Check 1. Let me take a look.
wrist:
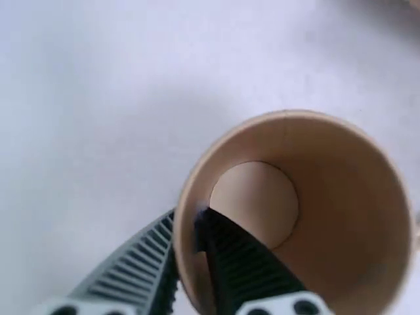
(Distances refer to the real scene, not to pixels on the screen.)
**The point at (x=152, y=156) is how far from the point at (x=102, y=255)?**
About 73 mm

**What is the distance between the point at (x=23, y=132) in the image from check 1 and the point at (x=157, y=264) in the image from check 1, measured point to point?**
About 171 mm

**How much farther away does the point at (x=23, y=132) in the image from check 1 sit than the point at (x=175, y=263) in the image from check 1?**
About 108 mm

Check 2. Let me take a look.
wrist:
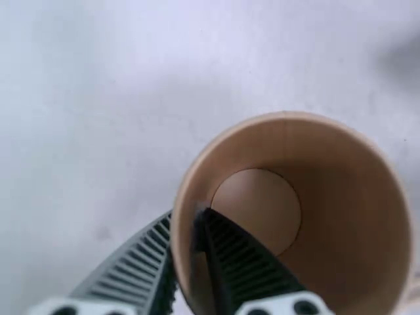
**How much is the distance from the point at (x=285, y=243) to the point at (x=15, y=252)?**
About 158 mm

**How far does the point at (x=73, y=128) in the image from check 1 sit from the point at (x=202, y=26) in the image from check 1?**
About 109 mm

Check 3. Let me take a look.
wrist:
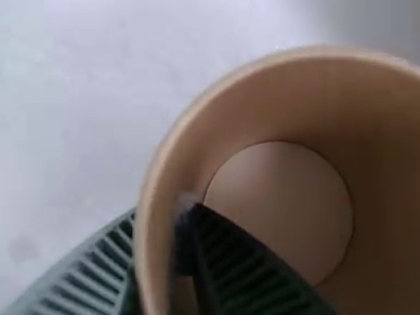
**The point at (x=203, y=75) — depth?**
About 168 mm

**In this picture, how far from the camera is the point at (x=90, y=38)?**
About 171 mm

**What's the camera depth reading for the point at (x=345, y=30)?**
About 163 mm

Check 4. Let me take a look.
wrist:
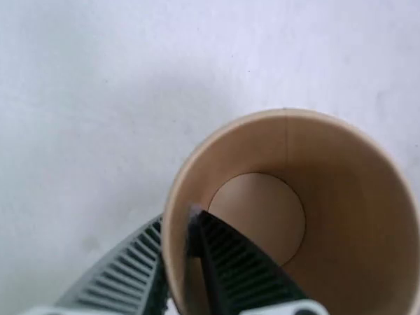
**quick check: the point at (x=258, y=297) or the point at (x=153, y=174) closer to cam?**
The point at (x=258, y=297)

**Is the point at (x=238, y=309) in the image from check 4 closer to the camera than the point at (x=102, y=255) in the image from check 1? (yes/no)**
Yes

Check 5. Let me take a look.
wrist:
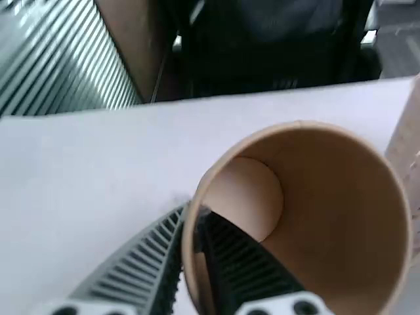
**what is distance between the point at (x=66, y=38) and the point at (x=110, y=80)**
About 208 mm

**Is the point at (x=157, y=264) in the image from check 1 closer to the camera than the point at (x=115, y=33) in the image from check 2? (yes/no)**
Yes

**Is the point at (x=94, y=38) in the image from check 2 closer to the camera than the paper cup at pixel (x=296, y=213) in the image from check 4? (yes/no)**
No

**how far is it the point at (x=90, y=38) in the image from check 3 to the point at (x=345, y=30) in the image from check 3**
About 89 mm

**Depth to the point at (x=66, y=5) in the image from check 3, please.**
About 172 mm

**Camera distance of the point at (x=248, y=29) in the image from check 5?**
About 700 mm

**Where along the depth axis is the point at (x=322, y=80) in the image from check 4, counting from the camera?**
About 165 mm

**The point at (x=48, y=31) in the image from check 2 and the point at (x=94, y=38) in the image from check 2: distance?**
About 31 mm

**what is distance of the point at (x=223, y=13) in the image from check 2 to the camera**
About 173 mm

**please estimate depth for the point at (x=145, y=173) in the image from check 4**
About 170 mm

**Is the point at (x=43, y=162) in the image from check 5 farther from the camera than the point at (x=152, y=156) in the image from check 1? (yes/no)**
Yes

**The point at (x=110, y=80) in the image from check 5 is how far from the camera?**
About 964 mm

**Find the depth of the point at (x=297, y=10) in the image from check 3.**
About 165 mm

